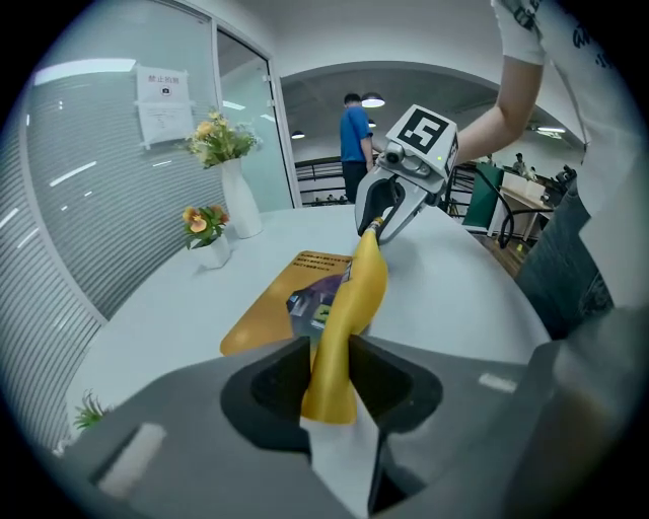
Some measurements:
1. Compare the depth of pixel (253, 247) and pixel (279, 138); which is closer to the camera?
Pixel (253, 247) is closer.
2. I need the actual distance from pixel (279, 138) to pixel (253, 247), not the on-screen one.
Roughly 177 cm in a straight line.
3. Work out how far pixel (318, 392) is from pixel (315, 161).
Close to 222 cm.
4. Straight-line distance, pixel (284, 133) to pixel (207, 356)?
roughly 209 cm
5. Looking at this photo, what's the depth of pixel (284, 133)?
Approximately 142 cm.
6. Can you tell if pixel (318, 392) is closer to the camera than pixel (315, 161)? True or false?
true
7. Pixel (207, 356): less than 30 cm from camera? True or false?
true
